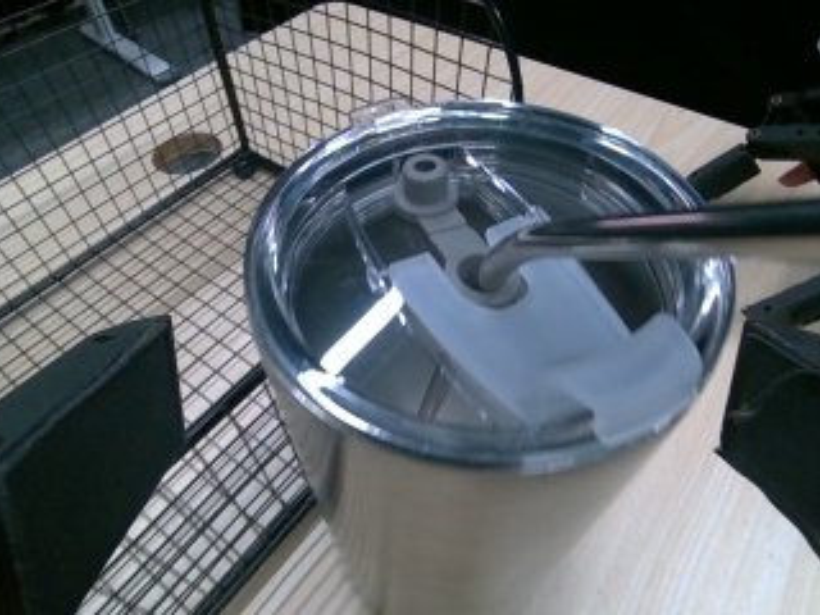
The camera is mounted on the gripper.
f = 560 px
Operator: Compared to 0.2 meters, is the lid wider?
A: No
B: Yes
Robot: A
